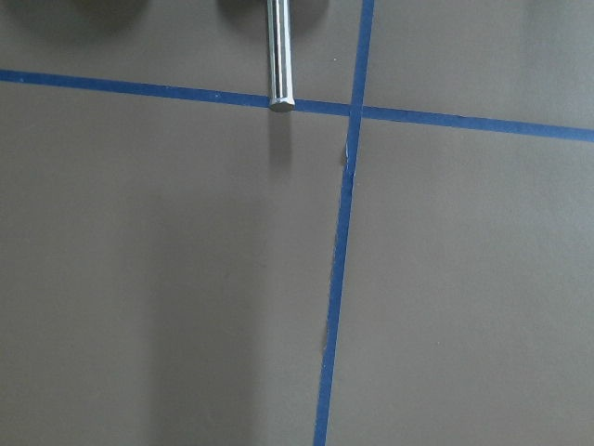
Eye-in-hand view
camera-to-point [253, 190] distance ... 35.8cm
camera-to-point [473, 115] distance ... 35.5cm
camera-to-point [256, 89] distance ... 35.9cm
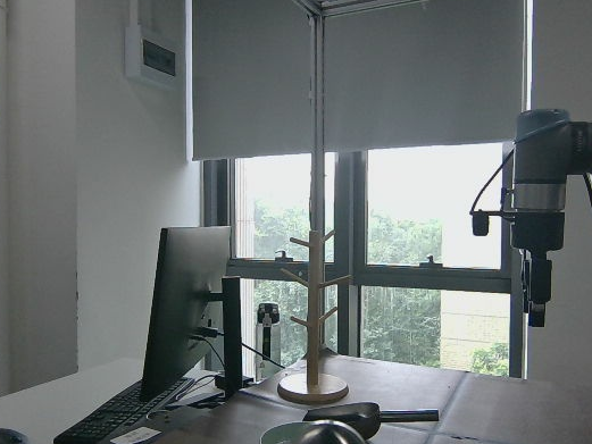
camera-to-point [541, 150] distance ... 80.0cm
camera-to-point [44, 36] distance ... 231.0cm
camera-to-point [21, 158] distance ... 236.0cm
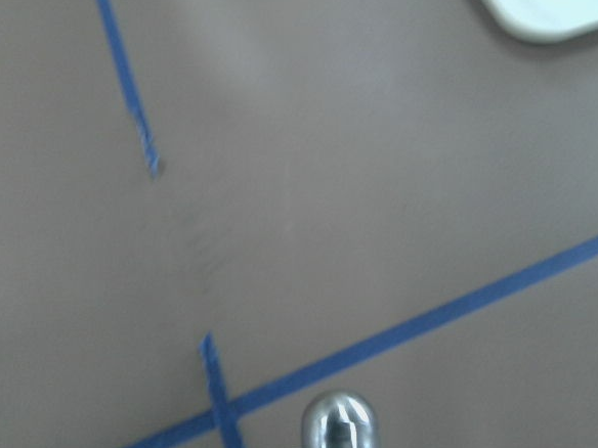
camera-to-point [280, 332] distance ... 25.2cm
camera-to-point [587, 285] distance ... 25.1cm
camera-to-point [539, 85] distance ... 30.1cm
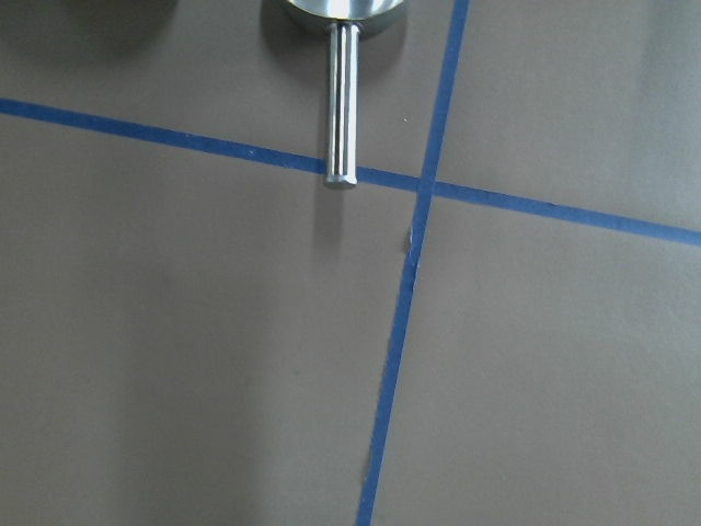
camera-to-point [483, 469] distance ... 34.0cm
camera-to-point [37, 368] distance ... 32.3cm
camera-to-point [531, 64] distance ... 34.1cm
